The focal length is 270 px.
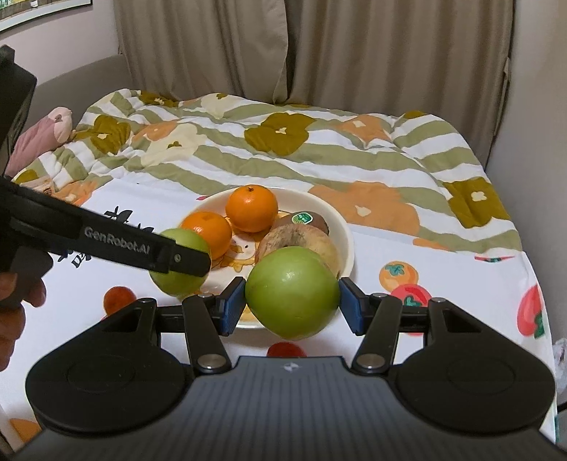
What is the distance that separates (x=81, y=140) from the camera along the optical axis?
2.786ft

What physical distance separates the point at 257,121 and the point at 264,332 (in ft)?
3.152

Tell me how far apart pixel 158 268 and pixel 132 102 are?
142.1 cm

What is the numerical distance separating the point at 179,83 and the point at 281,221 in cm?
148.8

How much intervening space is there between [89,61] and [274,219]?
1.646 metres

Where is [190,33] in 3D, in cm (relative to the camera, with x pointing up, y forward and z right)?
(102.5, 107.9, -49.8)

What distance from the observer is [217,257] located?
276 mm

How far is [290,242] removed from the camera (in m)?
0.226

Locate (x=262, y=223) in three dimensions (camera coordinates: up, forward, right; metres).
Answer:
(0.008, 0.301, -0.023)

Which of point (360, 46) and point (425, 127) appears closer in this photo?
point (425, 127)

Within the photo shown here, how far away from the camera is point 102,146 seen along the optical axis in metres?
0.896

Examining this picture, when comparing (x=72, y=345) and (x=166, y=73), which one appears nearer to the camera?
(x=72, y=345)

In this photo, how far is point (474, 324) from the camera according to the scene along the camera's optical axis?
0.066 meters

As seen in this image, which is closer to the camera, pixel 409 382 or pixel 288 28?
pixel 409 382

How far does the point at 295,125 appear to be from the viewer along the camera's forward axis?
900mm

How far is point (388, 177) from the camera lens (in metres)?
0.695

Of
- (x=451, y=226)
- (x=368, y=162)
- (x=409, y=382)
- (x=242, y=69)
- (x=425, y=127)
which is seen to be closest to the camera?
(x=409, y=382)

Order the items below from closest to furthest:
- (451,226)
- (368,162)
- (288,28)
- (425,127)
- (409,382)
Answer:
(409,382), (451,226), (368,162), (425,127), (288,28)

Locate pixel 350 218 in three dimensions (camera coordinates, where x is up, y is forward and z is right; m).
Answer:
(0.027, 0.605, 0.152)

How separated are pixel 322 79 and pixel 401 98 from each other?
0.385 meters

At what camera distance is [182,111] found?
1216mm

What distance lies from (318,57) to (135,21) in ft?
3.719

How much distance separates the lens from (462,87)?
2.987 ft
